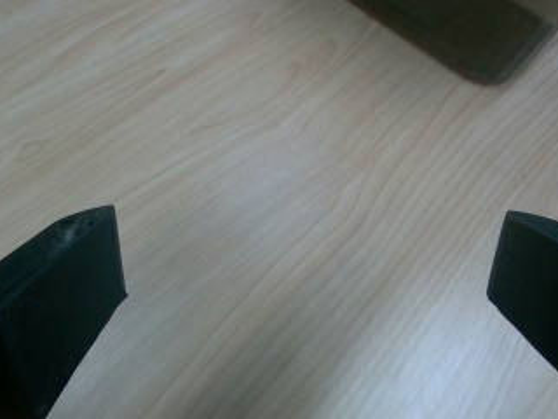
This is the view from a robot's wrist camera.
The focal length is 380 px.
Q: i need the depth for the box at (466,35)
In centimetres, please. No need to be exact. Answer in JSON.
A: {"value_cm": 29}
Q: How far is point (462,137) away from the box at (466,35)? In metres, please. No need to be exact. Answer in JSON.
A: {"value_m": 0.10}
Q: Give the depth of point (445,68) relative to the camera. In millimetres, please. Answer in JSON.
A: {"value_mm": 290}
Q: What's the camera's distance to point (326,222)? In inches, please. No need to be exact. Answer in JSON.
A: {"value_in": 8}
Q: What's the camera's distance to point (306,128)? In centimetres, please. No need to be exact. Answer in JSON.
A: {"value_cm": 25}
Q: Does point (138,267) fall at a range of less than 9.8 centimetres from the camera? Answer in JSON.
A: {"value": false}
